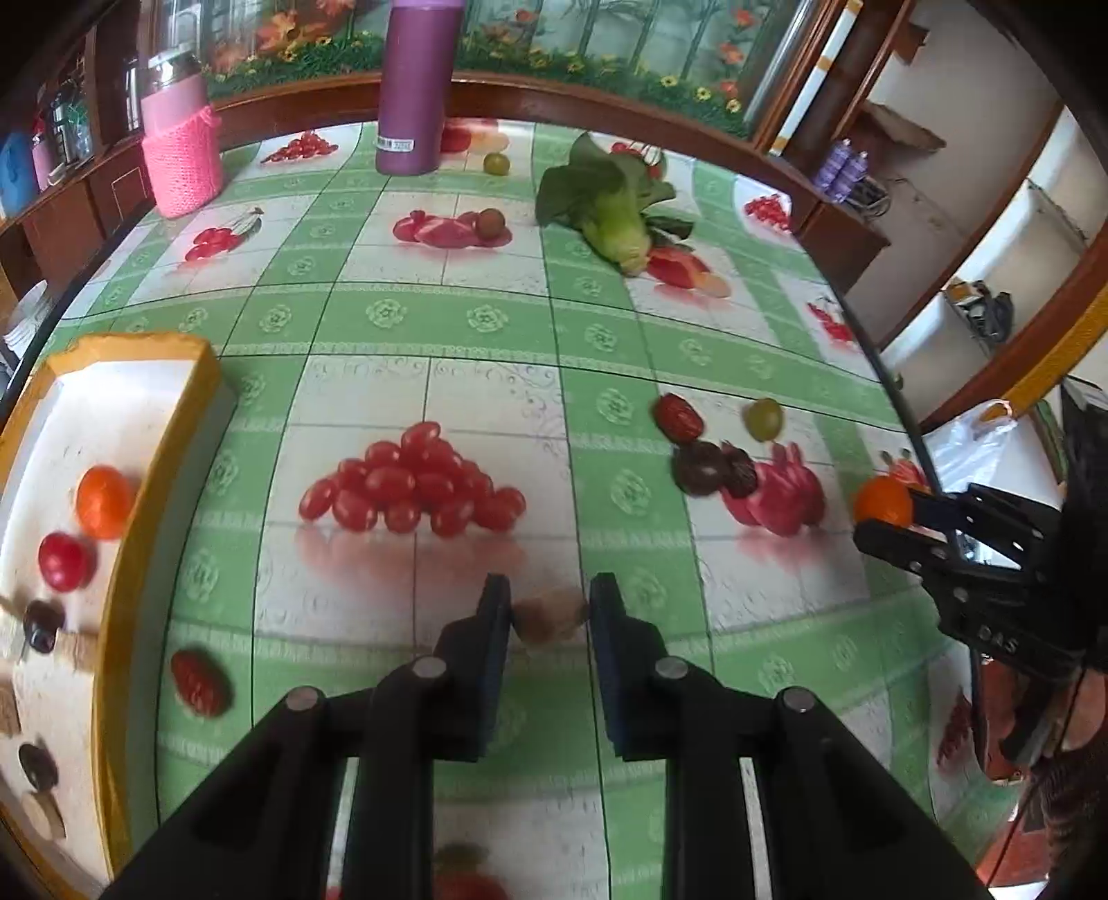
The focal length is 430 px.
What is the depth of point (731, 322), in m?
0.290
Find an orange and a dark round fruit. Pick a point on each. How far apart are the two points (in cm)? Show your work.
Orange: pixel (883, 498), depth ≈ 15.9 cm
Dark round fruit: pixel (698, 464), depth ≈ 19.3 cm
Difference in the image plane ≈ 9.3 cm
Depth difference = 19.3 - 15.9 = 3.4 cm
Distance = √(difference in the image plane² + depth difference²) = √(9.3² + 3.4²) = 9.9 cm
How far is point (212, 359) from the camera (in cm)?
13.7
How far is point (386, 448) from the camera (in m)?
0.177
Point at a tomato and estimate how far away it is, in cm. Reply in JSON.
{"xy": [317, 498], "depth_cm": 16.0}
